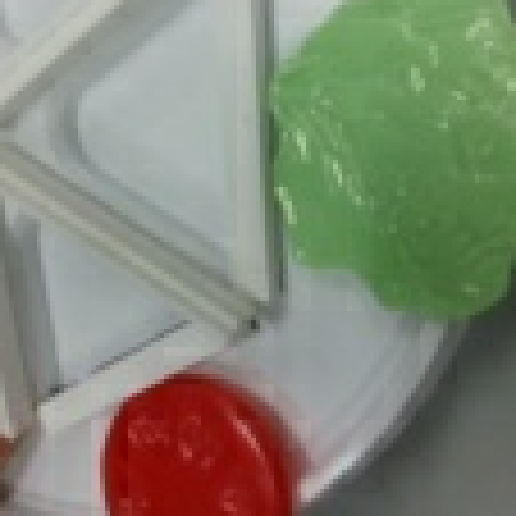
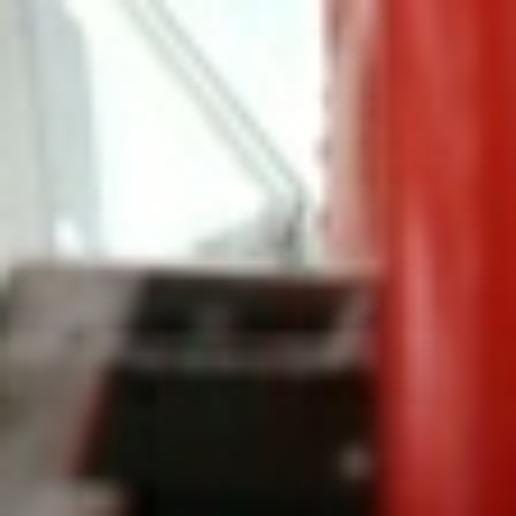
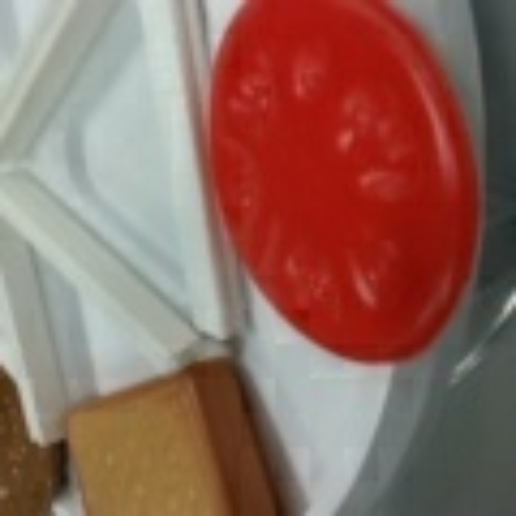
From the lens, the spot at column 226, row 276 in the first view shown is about 177 mm away.
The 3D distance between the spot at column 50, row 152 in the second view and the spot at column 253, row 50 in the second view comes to 71 mm.
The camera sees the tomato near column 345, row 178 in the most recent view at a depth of 104 mm.
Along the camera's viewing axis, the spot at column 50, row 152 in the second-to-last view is 271 mm out.
